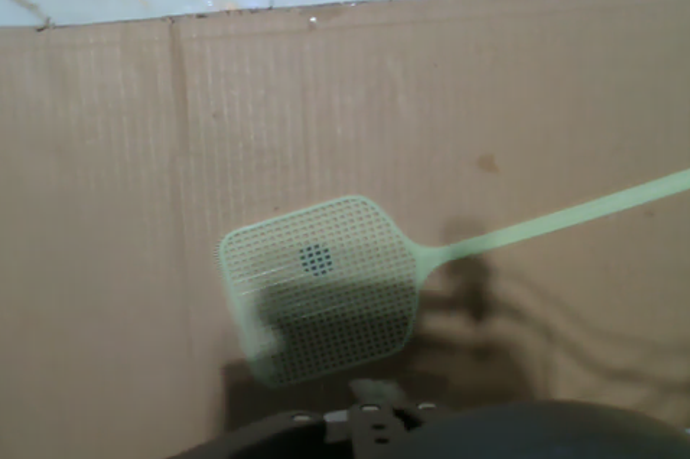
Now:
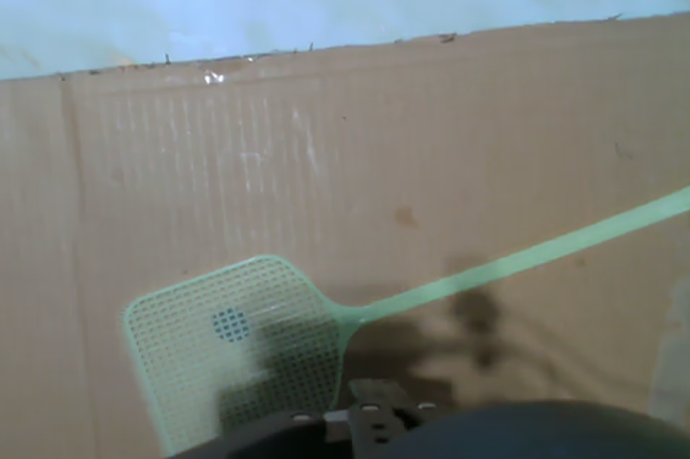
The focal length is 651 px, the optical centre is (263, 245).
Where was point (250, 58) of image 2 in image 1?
[349, 5]
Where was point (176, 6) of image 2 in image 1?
out of view
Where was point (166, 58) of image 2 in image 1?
[270, 4]
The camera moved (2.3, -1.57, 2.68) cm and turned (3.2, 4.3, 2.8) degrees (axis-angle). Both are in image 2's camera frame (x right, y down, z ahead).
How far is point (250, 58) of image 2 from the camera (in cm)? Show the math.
In image 1: (349, 5)
Lens distortion: small
Corrected for the turn = (349, 5) rotated by (-3.2, -4.3, -2.8) degrees = (288, 44)
Shift in x = 288 − 250 = 38 px
Pixels from centre = 288 − 263 = 25 px
Depth = (focal length × move right − pixels from centre × move ahead) ÷ shift = (651 × 2.3 − 25 × 2.68) ÷ 38 = (1497.3 − 67) ÷ 38 = 1430.3 ÷ 38 = 37.6 cm
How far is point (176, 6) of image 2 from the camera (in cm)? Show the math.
In image 1: out of view, so can't triangulate
Depth by eye ≈ 38.4 cm
